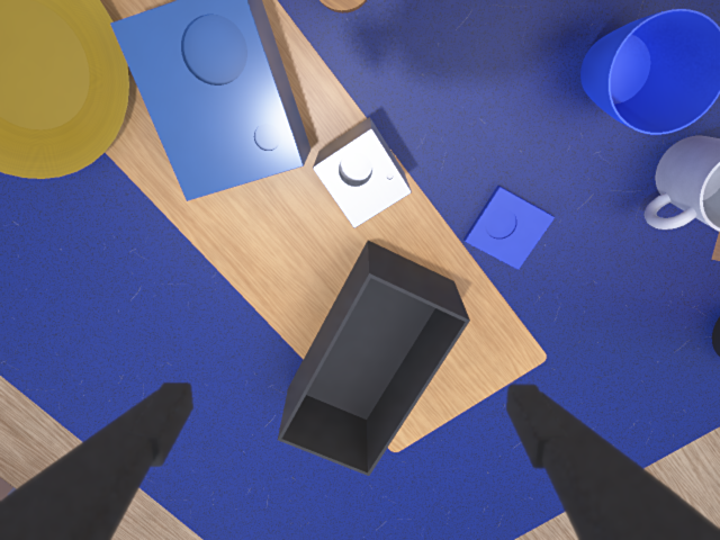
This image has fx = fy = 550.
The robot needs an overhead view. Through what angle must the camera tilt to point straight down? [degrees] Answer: 22
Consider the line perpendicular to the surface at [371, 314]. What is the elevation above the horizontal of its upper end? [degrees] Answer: 90
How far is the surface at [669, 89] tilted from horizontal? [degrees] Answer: 80
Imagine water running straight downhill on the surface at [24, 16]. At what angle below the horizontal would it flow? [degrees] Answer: 0
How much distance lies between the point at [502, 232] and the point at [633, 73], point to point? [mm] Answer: 179
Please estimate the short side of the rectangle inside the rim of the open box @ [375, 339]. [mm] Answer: 94
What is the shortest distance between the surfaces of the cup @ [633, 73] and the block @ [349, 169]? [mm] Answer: 163
